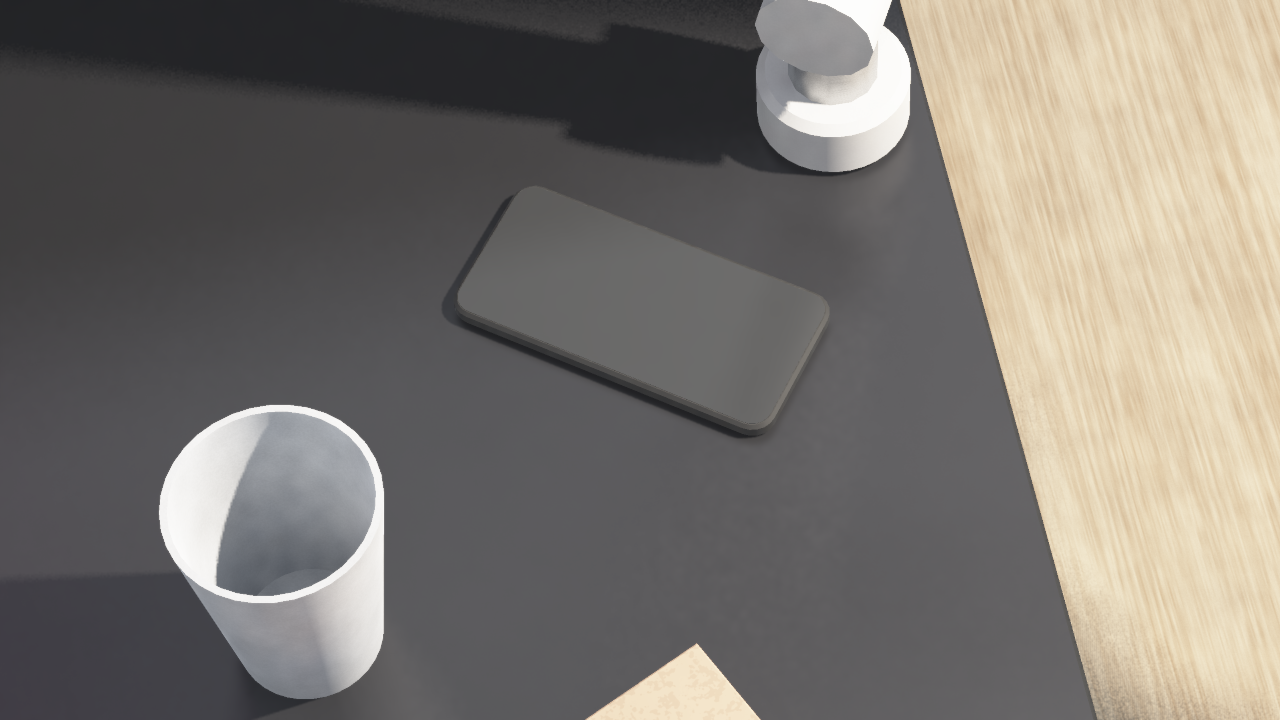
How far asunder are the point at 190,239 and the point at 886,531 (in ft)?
1.11

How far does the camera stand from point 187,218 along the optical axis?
151.7cm

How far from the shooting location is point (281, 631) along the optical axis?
51.90 inches

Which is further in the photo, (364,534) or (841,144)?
(841,144)

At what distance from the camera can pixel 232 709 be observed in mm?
1392

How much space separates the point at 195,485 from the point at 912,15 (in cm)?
121.1

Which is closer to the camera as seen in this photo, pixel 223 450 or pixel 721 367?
pixel 223 450

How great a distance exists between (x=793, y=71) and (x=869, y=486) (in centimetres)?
18.9

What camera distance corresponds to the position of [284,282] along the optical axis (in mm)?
1497

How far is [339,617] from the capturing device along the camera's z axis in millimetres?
1326

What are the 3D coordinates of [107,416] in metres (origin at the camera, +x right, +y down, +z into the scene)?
(-0.229, 0.024, 1.466)

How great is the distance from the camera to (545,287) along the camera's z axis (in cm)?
147.9

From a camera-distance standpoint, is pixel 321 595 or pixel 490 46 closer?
pixel 321 595

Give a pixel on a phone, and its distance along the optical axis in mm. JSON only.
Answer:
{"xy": [643, 309], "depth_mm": 1471}

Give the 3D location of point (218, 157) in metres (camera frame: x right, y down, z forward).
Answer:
(-0.189, -0.091, 1.533)

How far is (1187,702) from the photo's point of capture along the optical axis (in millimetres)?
2165

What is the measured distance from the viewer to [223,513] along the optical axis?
1.36 m

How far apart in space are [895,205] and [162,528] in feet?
1.24
